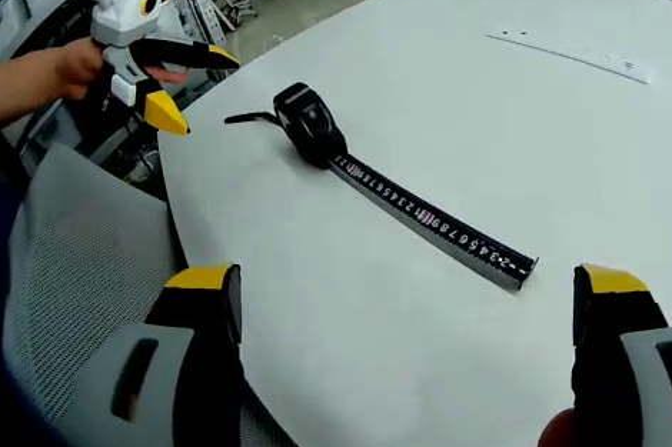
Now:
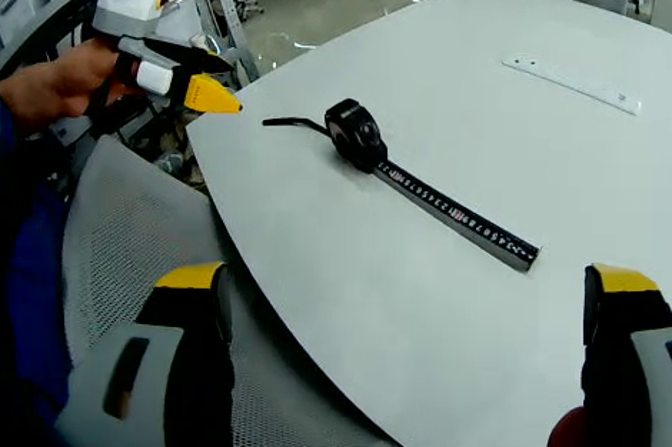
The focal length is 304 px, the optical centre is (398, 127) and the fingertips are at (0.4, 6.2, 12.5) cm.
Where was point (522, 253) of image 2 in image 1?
[509, 265]
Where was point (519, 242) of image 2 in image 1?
[505, 250]
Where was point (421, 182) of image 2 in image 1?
[382, 177]
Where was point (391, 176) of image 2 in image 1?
[348, 171]
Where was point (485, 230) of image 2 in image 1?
[458, 235]
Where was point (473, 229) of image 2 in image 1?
[445, 235]
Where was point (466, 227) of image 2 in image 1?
[435, 233]
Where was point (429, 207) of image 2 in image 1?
[391, 208]
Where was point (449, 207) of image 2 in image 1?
[416, 208]
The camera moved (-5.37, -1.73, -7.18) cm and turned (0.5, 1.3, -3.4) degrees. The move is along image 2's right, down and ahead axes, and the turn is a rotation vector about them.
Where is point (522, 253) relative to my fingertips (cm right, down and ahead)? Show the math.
In image 1: (509, 265)
Lens distortion: too large to triangulate
Estimated depth: about 27.3 cm
Right of the camera: about 12.7 cm
Down from the camera: about 12.9 cm
From the fingertips = (right, down, depth) - fingertips = (12.7, 12.9, 27.3) - (0.4, 6.2, 12.5) = (12.3, 6.7, 14.8) cm
Between the fingers? no
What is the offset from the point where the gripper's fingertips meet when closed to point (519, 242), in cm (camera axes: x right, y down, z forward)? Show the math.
In image 1: (505, 250)
Lens distortion: too large to triangulate
Estimated depth: about 28.3 cm
Right of the camera: about 12.6 cm
Down from the camera: about 11.9 cm
From the fingertips = (right, down, depth) - fingertips = (12.6, 11.9, 28.3) - (0.4, 6.2, 12.5) = (12.2, 5.7, 15.8) cm
Between the fingers? no
